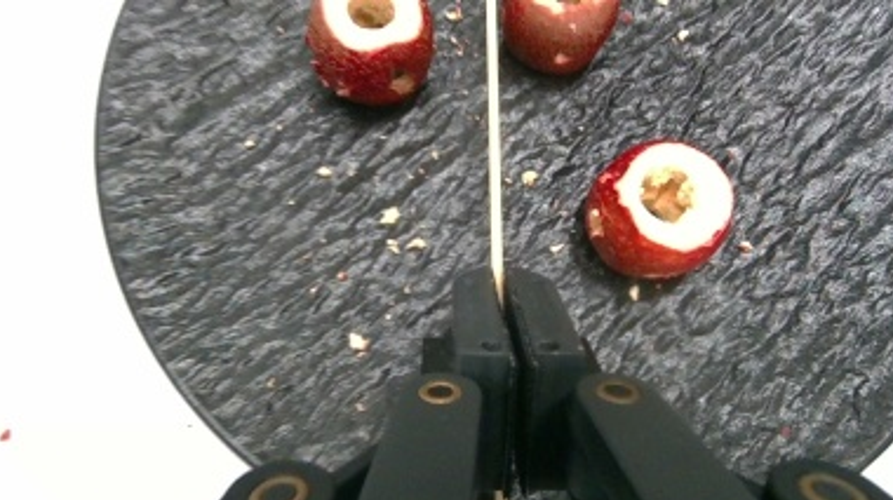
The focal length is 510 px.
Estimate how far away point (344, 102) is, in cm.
13.2
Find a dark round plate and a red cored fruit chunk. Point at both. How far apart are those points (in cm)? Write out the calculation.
Dark round plate: pixel (788, 343), depth ≈ 11.6 cm
Red cored fruit chunk: pixel (659, 205), depth ≈ 11.0 cm
Gap across the image ≈ 4.4 cm
Depth gap = 11.6 − 11.0 = 0.6 cm
Distance = √(gap across the image² + depth gap²) = √(4.4² + 0.6²) = 4.4 cm
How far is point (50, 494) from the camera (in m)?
0.120
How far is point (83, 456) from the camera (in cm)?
12.2
